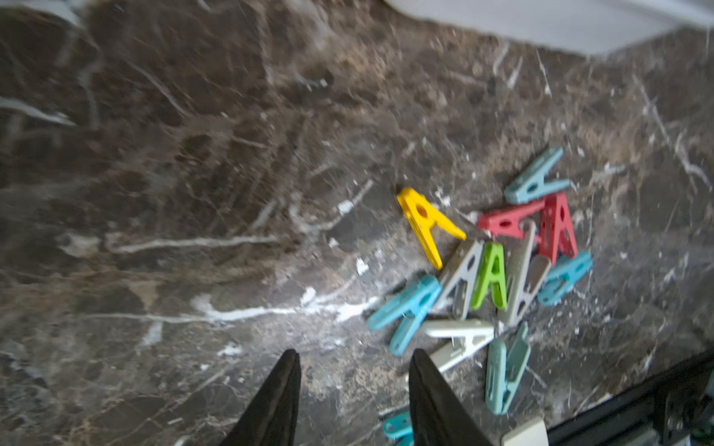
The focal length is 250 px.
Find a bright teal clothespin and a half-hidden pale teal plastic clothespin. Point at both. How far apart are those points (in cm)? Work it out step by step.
Bright teal clothespin: pixel (507, 364), depth ≈ 21.1 cm
Half-hidden pale teal plastic clothespin: pixel (569, 270), depth ≈ 20.6 cm
Difference in the image plane ≈ 9.0 cm
Depth difference = 21.1 − 20.6 = 0.5 cm
Distance = √(difference in the image plane² + depth difference²) = √(9.0² + 0.5²) = 9.0 cm
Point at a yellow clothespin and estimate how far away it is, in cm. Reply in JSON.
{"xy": [422, 216], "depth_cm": 16.6}
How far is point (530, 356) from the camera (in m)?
0.222
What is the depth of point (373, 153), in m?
0.161
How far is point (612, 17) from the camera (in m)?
0.137
